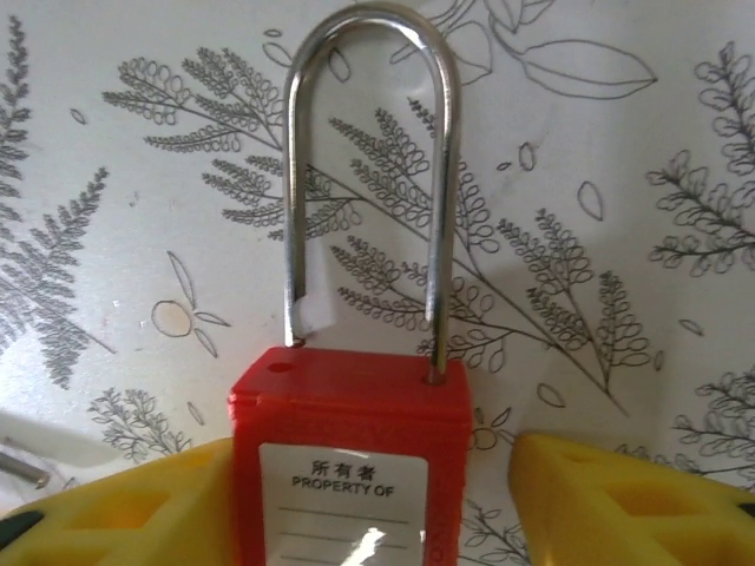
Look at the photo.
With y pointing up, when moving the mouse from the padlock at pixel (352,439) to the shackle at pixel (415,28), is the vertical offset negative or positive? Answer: Positive.
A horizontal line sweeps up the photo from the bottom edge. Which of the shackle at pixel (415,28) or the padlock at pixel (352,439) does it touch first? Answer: The padlock.
